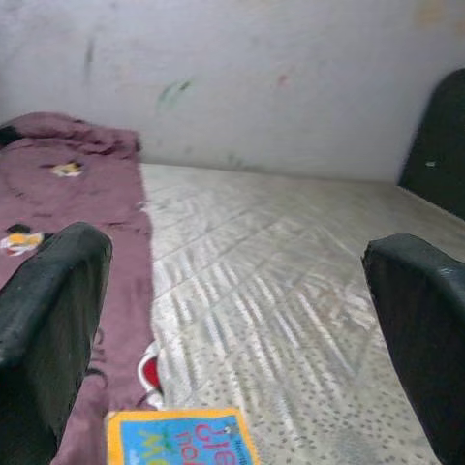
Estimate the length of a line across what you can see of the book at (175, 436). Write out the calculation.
Real size: about 18.2 cm
Edges: (107, 436), (250, 436)
Apparent size = 250 - 107 = 143 px
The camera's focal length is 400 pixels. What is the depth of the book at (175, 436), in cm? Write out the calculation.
Distance from the camera = focal length * real size / apparent size = 400 * 18.2 / 143 = 50.9 cm
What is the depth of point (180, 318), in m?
0.706
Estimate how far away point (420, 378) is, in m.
0.078
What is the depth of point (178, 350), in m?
0.636
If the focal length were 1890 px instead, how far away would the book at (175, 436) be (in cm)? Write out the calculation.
Distance from the camera = focal length * real size / apparent size = 1890 * 18.2 / 143 = 240.5 cm
